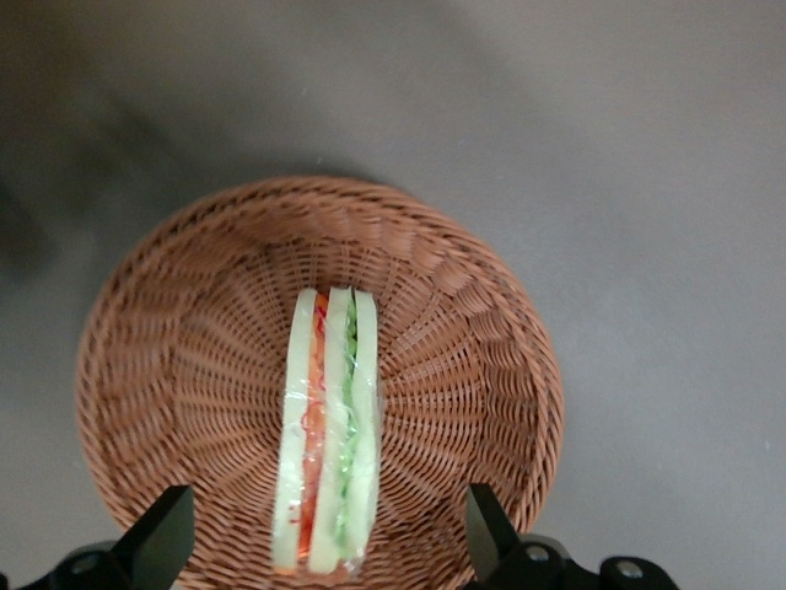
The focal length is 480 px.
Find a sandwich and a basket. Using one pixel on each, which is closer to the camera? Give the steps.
Sandwich: pixel (328, 430), depth ≈ 24.5 cm
Basket: pixel (490, 320), depth ≈ 28.3 cm
Comparison: 24.5 < 28.3
Closer to the camera: sandwich
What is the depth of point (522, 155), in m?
0.304
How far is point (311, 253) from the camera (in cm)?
30.3
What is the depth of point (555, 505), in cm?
34.9
